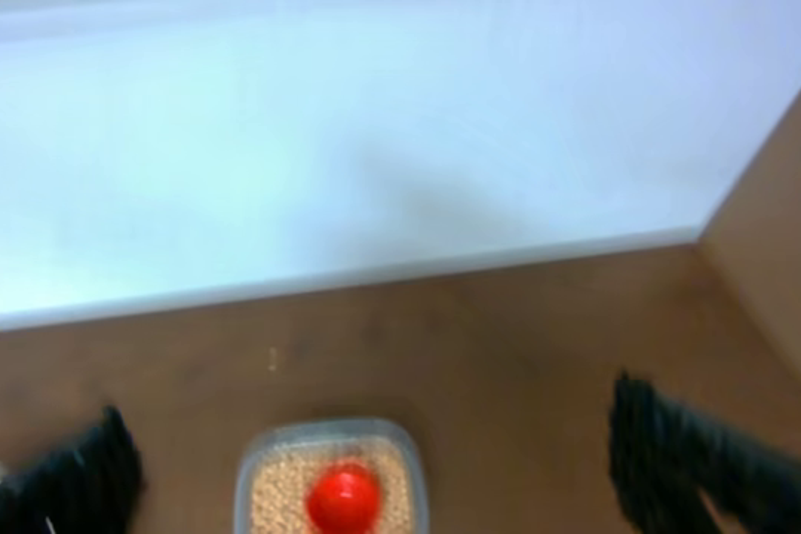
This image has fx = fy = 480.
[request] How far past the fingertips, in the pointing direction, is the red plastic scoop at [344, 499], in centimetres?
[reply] 22.4cm.
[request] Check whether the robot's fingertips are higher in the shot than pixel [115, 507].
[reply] Yes.
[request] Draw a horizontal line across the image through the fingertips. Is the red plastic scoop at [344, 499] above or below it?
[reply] Below.
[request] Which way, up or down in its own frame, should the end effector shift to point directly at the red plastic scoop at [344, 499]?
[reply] Down.
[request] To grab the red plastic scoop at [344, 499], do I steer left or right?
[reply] Left.
